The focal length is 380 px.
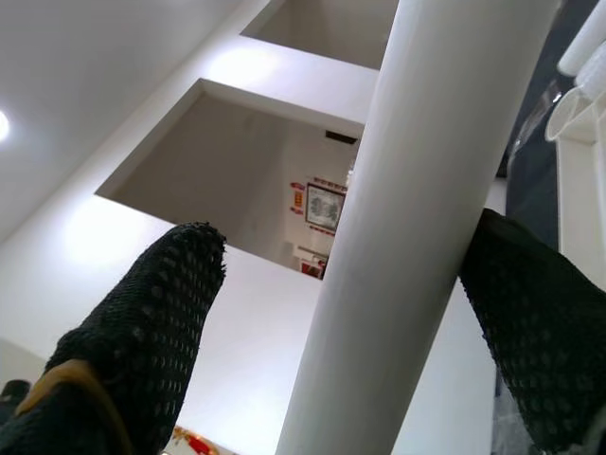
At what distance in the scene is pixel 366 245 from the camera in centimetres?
8.1

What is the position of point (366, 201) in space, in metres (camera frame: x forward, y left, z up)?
(0.081, -0.013, 0.005)

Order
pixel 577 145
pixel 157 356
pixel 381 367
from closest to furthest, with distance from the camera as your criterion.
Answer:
pixel 157 356, pixel 381 367, pixel 577 145

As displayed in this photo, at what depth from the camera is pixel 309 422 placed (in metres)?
0.091

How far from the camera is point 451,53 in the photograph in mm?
71

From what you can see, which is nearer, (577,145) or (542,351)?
(542,351)

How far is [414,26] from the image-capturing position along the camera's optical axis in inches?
2.91

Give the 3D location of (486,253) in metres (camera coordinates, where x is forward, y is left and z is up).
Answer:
(0.076, -0.036, -0.006)

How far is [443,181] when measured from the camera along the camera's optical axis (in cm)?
7.6

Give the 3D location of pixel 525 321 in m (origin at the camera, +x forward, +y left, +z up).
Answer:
(0.067, -0.038, -0.017)

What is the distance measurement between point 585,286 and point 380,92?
5.2 cm

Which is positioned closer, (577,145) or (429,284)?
(429,284)

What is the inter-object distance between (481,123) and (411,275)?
0.033m

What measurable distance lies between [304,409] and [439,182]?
0.200ft

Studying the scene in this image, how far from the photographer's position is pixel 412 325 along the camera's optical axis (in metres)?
0.084

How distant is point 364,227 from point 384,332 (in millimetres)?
23

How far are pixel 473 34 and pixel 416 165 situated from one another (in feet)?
0.083

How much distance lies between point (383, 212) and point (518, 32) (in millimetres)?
41

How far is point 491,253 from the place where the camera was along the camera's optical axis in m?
0.075

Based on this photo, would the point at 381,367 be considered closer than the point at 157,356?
No

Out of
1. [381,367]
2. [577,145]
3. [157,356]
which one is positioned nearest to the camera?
[157,356]

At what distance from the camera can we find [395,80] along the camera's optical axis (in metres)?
0.078

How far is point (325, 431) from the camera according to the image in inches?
3.50
